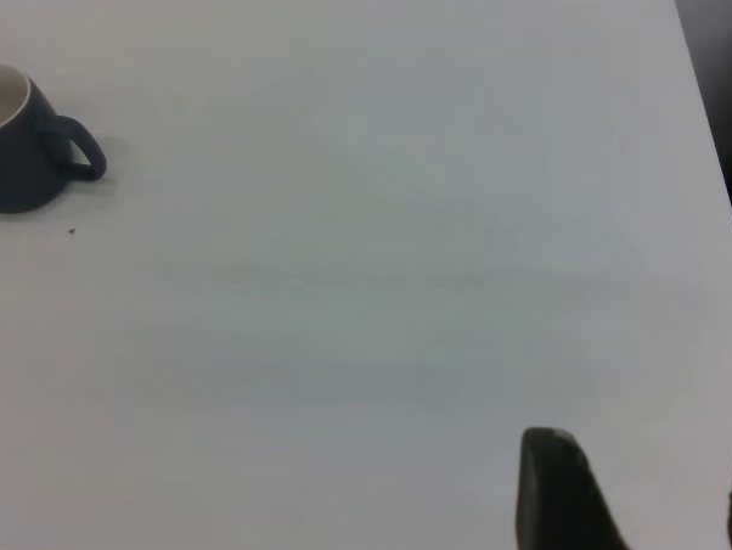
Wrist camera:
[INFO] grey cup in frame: Yes.
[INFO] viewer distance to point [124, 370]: 510 mm.
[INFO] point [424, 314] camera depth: 532 mm.
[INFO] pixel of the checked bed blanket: Not in this picture.
